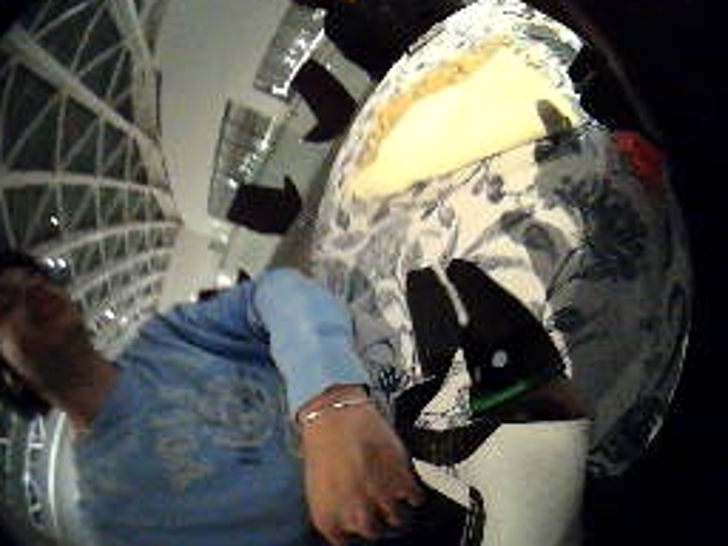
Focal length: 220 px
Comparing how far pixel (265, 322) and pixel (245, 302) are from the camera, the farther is pixel (245, 302).
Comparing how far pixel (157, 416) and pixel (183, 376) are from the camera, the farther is pixel (183, 376).
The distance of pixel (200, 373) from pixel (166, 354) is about 0.09 meters.
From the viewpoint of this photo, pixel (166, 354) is 0.28 meters away.
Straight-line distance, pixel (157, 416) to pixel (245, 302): 0.25 meters.
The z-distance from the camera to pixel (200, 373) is 0.28 meters.
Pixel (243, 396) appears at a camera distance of 0.28 meters.
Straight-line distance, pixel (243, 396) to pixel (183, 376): 0.11 meters.
